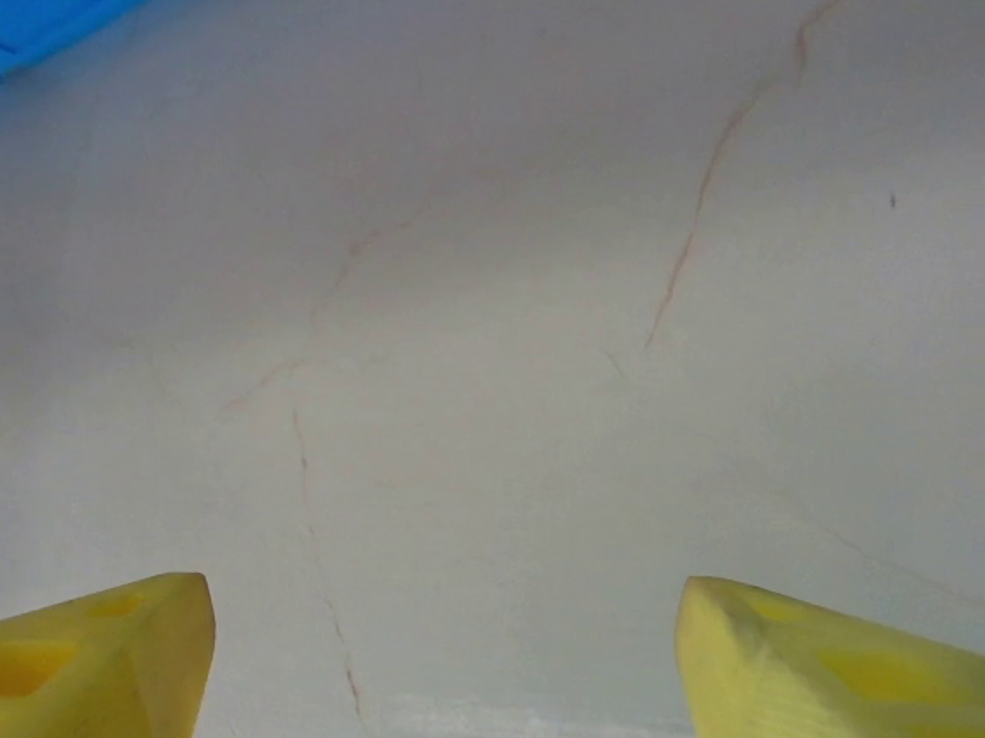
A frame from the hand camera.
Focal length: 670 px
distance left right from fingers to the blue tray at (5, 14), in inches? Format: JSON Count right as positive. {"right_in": -6.8}
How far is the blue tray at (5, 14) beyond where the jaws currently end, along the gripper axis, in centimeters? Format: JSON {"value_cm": 22.7}
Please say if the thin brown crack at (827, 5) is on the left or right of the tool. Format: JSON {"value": "right"}
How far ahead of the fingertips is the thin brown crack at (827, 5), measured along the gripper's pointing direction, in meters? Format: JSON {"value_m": 0.118}
